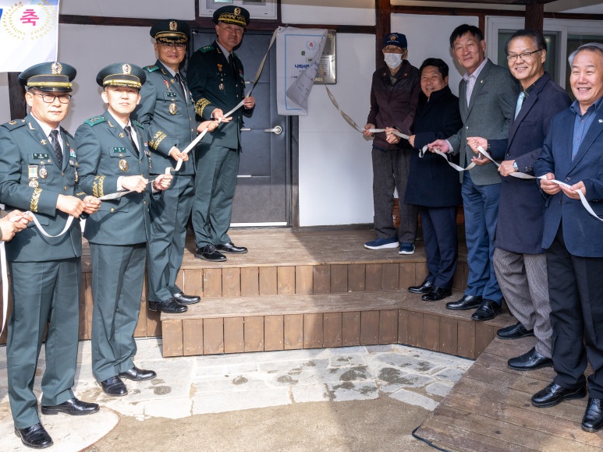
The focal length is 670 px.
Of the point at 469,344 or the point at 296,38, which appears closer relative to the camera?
the point at 469,344

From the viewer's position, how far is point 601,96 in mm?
2922

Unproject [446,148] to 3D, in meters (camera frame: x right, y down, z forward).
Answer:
(0.96, -0.51, 4.33)

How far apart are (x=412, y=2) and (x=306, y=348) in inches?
134

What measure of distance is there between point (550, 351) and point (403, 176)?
7.24ft

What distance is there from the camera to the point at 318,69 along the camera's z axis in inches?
241

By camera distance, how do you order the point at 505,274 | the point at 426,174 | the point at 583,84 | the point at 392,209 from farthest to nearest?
the point at 392,209
the point at 426,174
the point at 505,274
the point at 583,84

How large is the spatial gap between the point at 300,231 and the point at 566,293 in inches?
134

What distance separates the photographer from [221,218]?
5.29m

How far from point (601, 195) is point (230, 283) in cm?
284

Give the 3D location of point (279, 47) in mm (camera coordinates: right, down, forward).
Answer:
(-194, -1641, 6072)

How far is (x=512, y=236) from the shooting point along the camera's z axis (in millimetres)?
3545

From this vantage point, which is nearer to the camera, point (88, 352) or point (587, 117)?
point (587, 117)

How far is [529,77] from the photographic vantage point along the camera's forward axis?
3469 millimetres

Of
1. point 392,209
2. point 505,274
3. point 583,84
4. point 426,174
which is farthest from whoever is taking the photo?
point 392,209

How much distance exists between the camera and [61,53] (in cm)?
575

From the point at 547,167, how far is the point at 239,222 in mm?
3633

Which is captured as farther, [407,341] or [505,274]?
[407,341]

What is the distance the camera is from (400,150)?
5356 mm

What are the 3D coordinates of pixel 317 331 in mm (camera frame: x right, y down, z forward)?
(115, 726, 4635)

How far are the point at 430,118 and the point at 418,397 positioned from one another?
1967mm

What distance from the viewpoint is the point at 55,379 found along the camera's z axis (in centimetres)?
362

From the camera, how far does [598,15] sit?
641 centimetres
